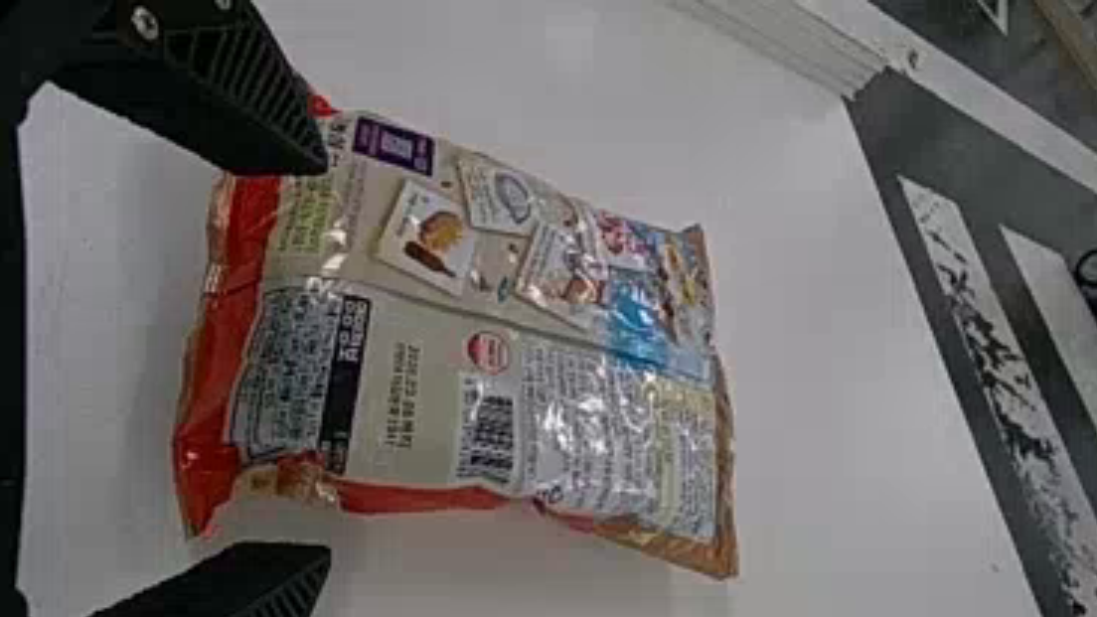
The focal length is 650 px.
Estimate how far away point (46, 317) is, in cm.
19.6
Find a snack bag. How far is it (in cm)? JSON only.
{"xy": [454, 359], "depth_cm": 20.9}
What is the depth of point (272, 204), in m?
0.211
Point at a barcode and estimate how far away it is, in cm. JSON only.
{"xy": [484, 457], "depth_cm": 19.8}
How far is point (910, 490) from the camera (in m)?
0.387
